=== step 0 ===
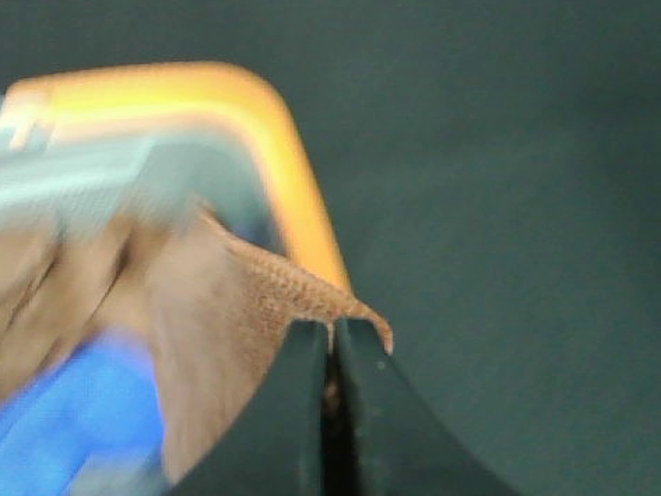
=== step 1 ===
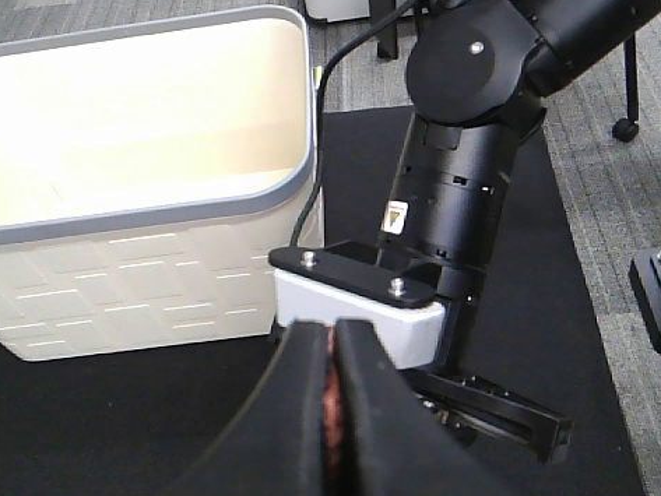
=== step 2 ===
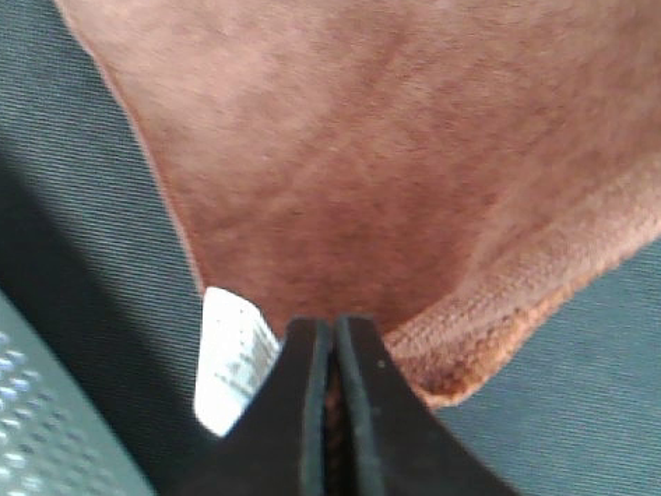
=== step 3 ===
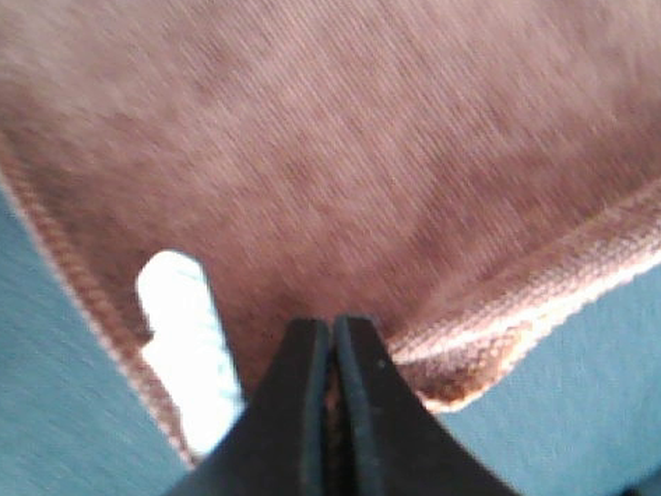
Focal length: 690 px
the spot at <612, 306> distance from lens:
26 cm
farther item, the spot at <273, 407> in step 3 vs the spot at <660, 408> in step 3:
the spot at <660, 408> in step 3
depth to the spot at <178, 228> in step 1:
53 cm
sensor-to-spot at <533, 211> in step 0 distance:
57 cm
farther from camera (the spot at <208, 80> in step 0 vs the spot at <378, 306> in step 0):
the spot at <378, 306> in step 0
